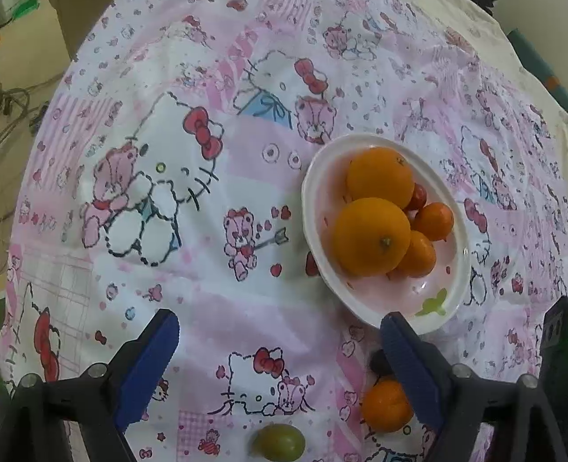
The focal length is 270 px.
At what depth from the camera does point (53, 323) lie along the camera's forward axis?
0.133 meters

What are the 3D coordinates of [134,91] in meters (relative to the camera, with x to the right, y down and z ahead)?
(-0.135, -0.128, 0.199)

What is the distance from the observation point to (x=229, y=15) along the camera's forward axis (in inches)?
10.50

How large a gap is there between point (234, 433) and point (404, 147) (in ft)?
1.009

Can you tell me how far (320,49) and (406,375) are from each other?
0.380 m

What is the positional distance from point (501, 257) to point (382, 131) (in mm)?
234

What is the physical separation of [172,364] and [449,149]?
400 millimetres

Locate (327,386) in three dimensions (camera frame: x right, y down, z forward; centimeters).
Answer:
(3.4, 12.0, 18.6)

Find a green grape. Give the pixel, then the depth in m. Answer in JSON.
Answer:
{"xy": [279, 442], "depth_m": 0.139}

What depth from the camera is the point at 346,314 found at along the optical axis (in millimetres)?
211

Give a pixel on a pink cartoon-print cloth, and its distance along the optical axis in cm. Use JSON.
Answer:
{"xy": [170, 203], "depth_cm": 17.9}

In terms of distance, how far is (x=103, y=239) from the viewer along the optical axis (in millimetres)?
154

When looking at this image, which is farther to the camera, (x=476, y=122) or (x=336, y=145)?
(x=476, y=122)

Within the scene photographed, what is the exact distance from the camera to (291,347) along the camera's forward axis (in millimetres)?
186

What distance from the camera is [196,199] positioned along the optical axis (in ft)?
0.620

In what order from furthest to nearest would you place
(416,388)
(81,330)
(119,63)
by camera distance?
1. (119,63)
2. (81,330)
3. (416,388)

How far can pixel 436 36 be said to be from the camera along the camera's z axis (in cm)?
48.0

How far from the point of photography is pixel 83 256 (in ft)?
0.484
